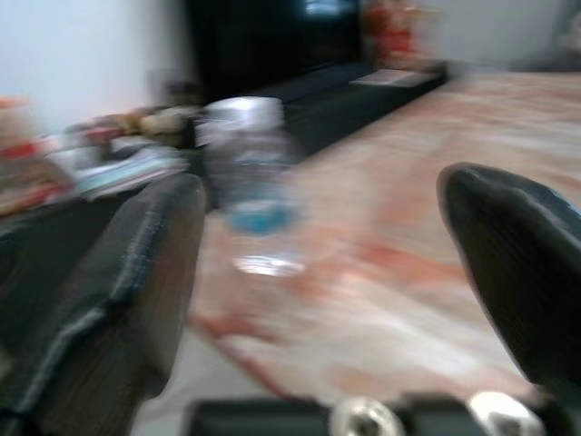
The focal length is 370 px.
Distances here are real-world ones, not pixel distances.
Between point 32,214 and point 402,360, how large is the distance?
91.9 centimetres

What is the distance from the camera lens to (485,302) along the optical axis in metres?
0.08

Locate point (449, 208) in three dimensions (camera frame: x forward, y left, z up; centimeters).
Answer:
(9.5, -4.4, 0.0)

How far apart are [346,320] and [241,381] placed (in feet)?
0.28

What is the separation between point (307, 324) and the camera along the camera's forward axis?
264mm

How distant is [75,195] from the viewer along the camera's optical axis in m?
0.92

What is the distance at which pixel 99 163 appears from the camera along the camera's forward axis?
0.94 m

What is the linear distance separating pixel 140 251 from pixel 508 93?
3.353 feet

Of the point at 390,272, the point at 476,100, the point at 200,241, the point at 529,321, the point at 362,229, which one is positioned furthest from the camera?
the point at 476,100

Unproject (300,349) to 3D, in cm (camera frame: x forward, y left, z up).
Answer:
(24.5, -1.2, -9.5)

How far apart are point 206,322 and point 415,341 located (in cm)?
14.9

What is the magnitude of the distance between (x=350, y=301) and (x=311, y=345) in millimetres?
52

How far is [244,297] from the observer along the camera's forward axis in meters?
0.30

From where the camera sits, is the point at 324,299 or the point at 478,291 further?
the point at 324,299

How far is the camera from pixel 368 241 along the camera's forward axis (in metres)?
0.35

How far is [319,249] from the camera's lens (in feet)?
1.14

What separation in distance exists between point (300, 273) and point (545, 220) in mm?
262

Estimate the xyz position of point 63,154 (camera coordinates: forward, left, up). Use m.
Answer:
(1.006, 0.597, 0.144)

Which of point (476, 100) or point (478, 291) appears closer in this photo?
point (478, 291)

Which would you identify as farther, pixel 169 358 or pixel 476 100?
pixel 476 100

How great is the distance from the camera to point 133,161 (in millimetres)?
968

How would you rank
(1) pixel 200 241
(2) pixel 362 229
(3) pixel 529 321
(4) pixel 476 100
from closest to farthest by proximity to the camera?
(3) pixel 529 321 → (1) pixel 200 241 → (2) pixel 362 229 → (4) pixel 476 100

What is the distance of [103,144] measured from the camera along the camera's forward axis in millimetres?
968
